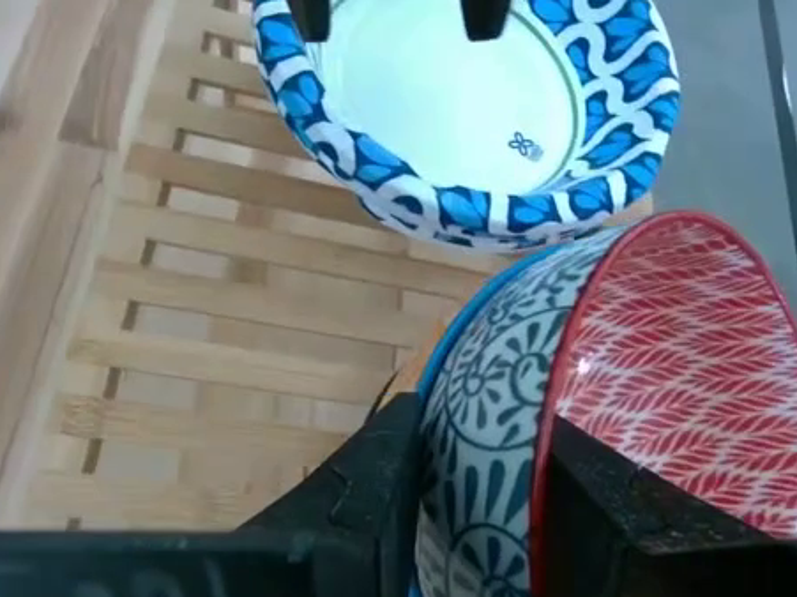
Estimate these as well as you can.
- how far from the light blue patterned deep bowl at (493, 140) are the gripper tips right now
A rough figure will do.
- Approximately 0.20 m
